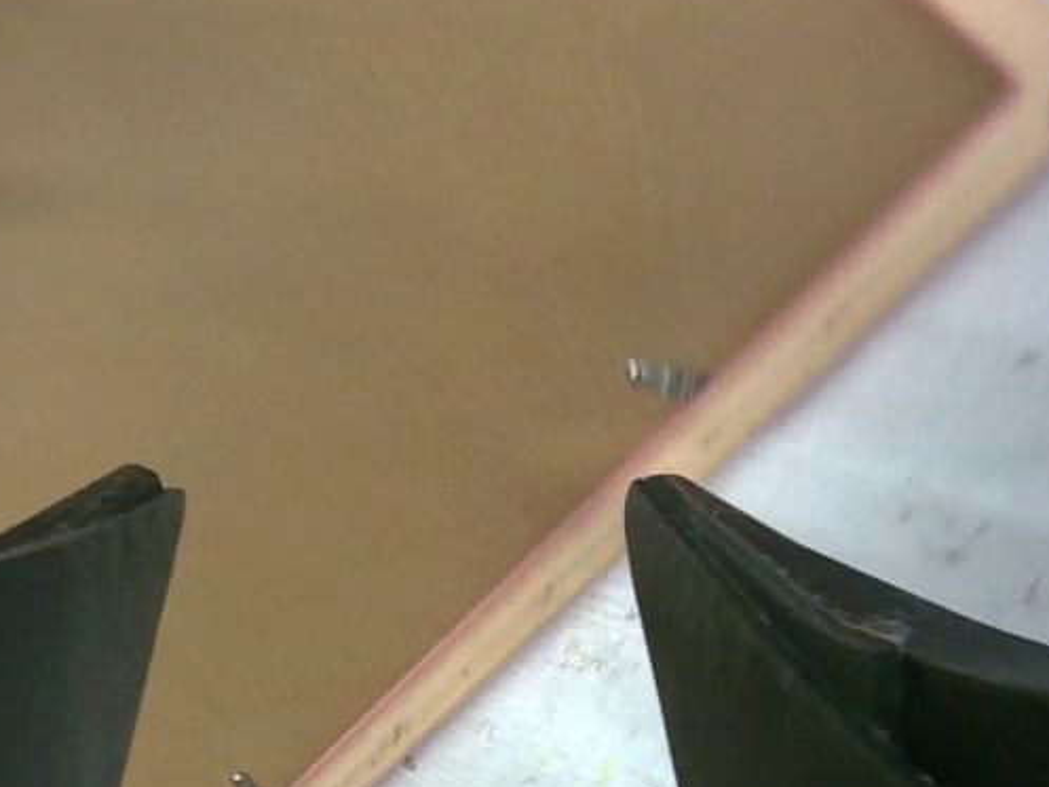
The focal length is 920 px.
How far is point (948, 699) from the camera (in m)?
0.06
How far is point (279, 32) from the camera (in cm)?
25.4
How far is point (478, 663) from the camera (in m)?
0.29
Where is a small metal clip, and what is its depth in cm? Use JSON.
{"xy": [655, 376], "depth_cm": 26.3}
